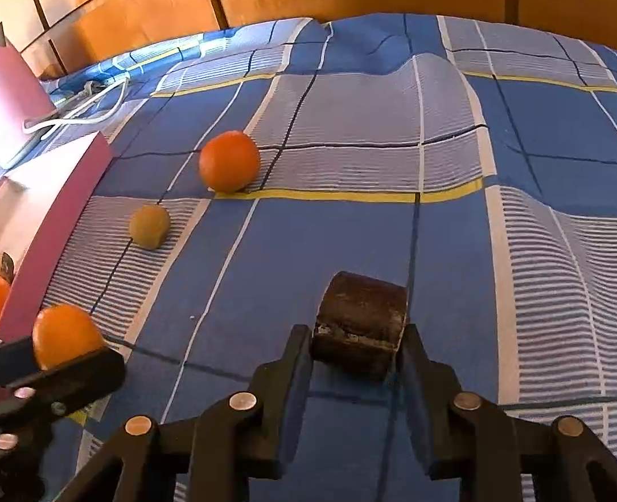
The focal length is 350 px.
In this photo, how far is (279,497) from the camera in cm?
10.4

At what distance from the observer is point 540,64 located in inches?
9.44

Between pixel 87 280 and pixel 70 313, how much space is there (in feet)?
0.282

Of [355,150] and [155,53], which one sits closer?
[355,150]

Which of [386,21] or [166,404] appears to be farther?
[386,21]

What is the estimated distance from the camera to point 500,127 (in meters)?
0.198

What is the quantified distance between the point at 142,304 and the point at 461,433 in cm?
16.5

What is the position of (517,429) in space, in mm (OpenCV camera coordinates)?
(48, 43, 65)

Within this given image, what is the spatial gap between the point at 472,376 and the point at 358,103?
21.0cm

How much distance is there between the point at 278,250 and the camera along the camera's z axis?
17.8 cm

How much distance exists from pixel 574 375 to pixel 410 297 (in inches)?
3.06

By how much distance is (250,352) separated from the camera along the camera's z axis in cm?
14.4

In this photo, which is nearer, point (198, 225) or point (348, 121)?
point (198, 225)

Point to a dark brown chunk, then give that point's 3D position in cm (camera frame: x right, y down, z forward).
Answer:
(361,325), at (1.7, 2.4, 11.0)

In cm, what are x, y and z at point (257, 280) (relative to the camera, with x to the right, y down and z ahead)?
(-2.5, 1.4, 16.9)

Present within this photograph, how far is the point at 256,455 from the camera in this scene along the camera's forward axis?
6.7 centimetres

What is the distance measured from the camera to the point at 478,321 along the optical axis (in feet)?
0.417

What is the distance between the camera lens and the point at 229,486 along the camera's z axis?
0.054 meters
